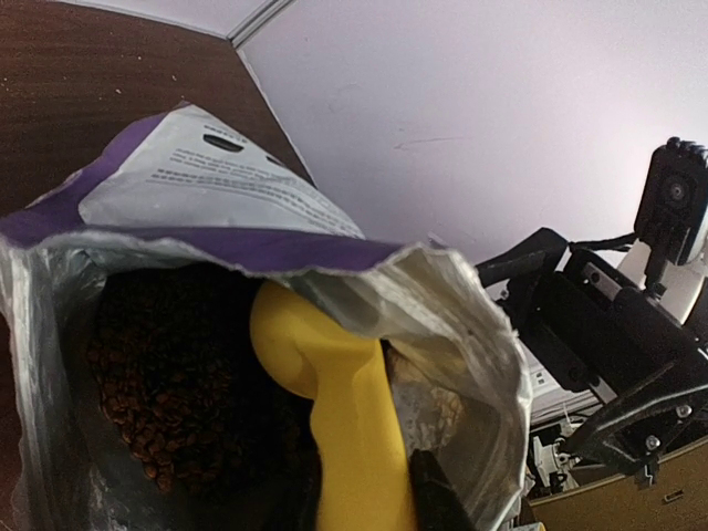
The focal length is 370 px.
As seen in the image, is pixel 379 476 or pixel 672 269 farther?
pixel 672 269

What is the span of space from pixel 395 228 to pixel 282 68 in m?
0.388

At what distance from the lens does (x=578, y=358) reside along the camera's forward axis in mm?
175

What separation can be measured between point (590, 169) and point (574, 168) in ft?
0.096

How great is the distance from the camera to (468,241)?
0.659 metres

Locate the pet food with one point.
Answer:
(149, 382)

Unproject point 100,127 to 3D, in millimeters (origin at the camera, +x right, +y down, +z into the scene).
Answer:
(-261, -148, 286)

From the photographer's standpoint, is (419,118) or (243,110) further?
(419,118)

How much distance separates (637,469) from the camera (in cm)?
11.9

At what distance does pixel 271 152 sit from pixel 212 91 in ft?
0.448

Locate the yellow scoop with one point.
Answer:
[337,387]

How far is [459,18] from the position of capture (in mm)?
523

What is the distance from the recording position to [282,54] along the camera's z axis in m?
0.632

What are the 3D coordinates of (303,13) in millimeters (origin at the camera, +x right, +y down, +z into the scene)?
(-116, -508, 592)

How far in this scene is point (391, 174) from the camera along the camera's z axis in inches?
25.85

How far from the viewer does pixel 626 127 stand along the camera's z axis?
501 millimetres

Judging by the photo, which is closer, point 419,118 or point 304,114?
point 419,118

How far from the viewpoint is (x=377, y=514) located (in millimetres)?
67

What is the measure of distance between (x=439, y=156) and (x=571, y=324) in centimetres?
49.7
